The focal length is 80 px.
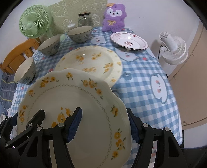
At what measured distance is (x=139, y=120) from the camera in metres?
0.08

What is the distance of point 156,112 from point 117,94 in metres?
0.12

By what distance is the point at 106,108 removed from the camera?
11.6cm

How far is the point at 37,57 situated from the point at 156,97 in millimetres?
592

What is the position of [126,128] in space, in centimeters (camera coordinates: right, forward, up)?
(2.8, 8.4, -4.8)

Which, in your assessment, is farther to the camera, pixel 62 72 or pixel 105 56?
pixel 105 56

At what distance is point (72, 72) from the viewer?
0.13 metres

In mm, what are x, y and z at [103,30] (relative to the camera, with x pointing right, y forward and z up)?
(5, 399, 360)

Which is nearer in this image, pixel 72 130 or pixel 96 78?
pixel 72 130

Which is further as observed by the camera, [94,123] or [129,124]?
[94,123]

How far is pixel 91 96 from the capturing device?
0.13 m

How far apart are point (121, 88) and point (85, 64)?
143mm

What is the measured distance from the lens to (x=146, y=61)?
269 millimetres

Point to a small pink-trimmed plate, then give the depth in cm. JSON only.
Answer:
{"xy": [129, 41], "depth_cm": 33.1}

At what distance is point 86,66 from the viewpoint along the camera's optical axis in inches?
9.78

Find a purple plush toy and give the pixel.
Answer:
(113, 18)

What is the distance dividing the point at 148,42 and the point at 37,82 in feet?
2.71

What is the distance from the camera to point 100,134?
107 millimetres

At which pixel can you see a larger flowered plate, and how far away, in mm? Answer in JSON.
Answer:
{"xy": [90, 60], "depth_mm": 259}

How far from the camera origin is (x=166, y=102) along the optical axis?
0.615 ft
